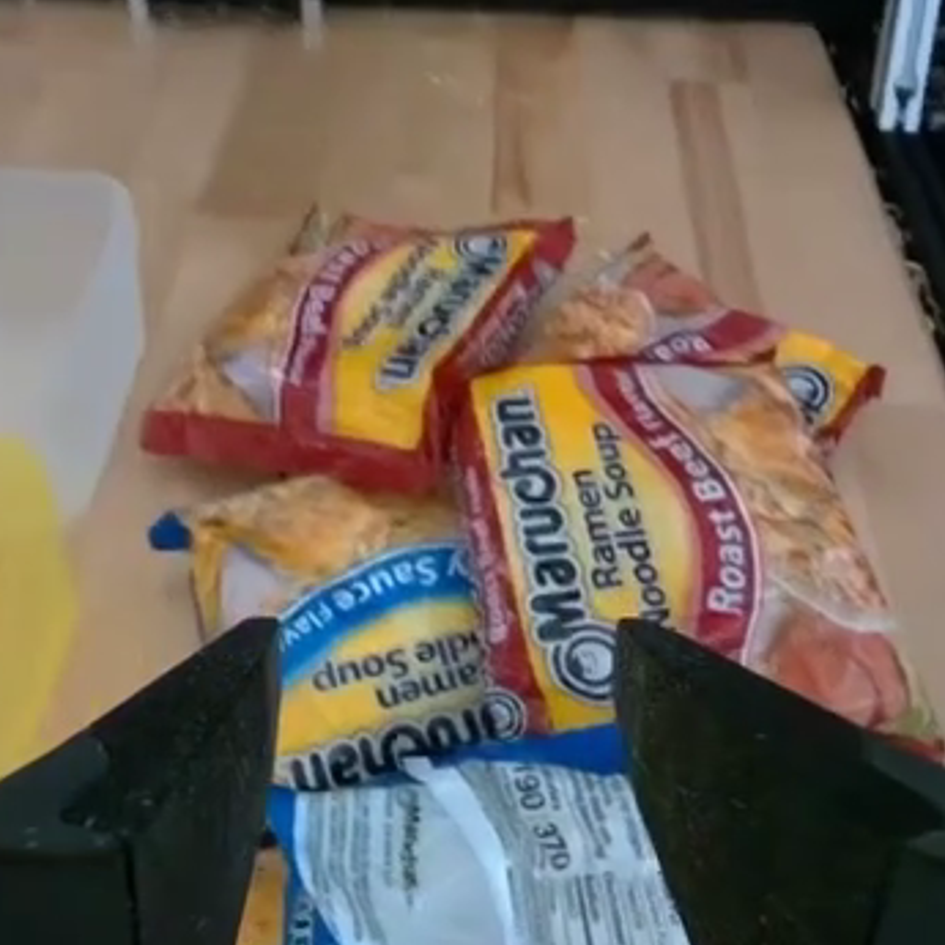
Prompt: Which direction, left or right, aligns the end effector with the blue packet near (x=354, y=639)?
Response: Left

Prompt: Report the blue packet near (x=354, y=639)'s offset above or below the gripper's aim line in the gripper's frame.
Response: Down 7.9cm

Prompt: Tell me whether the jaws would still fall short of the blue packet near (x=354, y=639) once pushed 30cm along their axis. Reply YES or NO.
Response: NO

